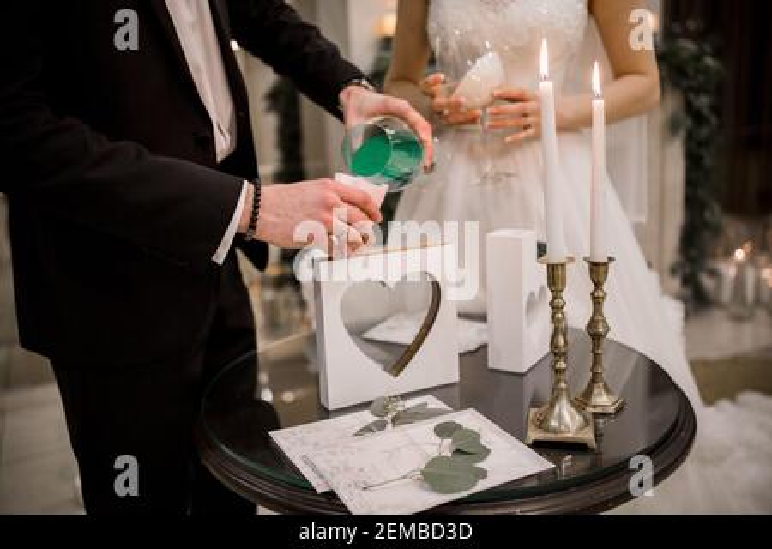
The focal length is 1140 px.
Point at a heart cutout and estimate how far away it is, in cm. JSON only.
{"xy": [392, 319], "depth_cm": 156.3}
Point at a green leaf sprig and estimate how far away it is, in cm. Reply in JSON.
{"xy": [450, 462], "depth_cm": 112.0}
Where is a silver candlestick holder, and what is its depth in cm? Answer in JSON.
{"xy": [560, 402], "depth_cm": 118.5}
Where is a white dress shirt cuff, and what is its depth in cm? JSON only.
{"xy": [230, 229], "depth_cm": 122.1}
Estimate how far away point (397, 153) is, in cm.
140.6
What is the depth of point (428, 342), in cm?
133.8
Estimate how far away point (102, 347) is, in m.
1.340
